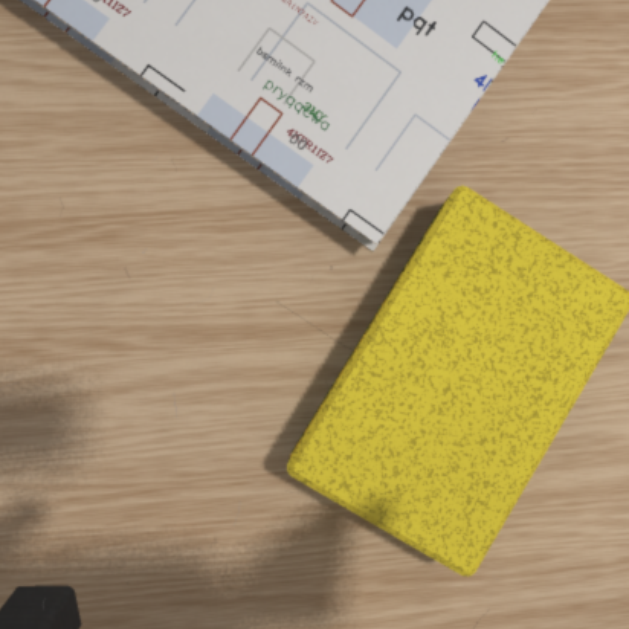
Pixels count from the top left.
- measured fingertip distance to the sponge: 11.5cm
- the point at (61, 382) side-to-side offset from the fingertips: 10.4cm to the left
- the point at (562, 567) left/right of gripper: Right
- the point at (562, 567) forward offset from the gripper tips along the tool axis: 11.9cm
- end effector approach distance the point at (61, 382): 12.5cm
